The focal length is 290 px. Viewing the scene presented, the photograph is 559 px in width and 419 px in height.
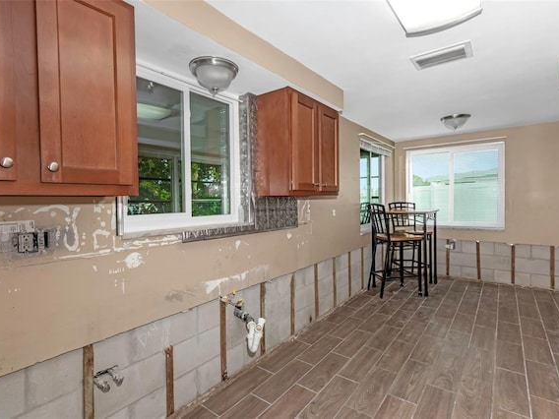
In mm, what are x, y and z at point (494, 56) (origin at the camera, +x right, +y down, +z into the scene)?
(1489, -1057, 1964)

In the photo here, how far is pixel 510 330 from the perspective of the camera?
261 cm

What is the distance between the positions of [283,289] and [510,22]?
2.35m

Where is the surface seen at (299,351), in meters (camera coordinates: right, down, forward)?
(0.17, 1.18, 2.40)

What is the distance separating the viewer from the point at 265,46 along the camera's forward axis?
1.80 m

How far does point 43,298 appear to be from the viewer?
4.07ft

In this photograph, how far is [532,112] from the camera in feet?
10.6

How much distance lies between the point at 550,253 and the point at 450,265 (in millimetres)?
1181

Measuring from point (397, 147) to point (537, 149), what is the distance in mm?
1834

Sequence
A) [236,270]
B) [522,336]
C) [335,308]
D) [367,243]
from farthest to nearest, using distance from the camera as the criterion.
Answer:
[367,243] > [335,308] > [522,336] > [236,270]

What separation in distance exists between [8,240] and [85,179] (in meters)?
0.43

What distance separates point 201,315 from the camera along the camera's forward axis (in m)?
1.87

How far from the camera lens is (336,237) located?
10.9 feet

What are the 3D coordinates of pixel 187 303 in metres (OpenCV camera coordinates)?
(-0.56, 0.57, 1.79)

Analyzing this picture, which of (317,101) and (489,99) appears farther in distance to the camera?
(489,99)

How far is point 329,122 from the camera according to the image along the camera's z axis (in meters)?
2.45

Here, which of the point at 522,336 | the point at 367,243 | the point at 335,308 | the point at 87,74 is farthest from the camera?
the point at 367,243

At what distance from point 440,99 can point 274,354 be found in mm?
2831

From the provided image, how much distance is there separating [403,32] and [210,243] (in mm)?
1758

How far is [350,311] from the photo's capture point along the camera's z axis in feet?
10.4

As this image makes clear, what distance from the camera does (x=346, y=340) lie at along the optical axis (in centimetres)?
255

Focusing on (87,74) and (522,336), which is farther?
(522,336)

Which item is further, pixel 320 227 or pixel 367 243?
pixel 367 243
